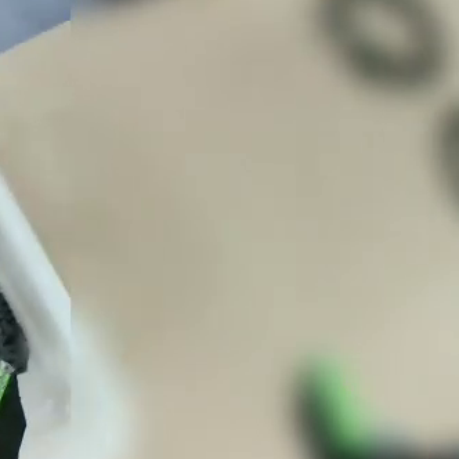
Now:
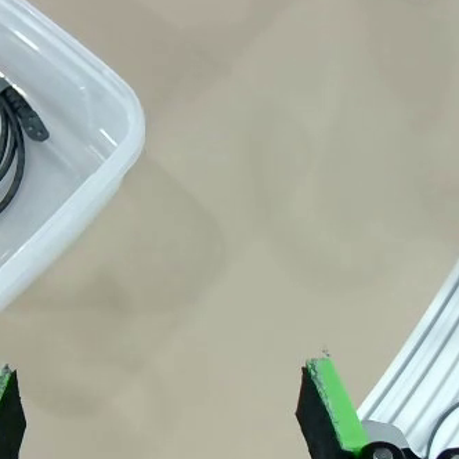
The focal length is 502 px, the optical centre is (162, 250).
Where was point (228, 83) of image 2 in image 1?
[242, 326]
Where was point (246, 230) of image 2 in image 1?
out of view
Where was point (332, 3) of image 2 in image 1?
[384, 239]
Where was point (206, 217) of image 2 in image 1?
out of view
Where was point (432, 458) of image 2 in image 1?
out of view
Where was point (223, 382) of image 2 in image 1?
out of view
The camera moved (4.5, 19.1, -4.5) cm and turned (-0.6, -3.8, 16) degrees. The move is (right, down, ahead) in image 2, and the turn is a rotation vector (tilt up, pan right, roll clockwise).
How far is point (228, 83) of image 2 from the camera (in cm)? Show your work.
Match in image 1: (242, 326)
Lens distortion: too large to triangulate
Depth by eye ≈ 45.2 cm
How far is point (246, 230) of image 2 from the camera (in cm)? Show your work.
Match in image 1: out of view, so can't triangulate
Depth by eye ≈ 42.2 cm
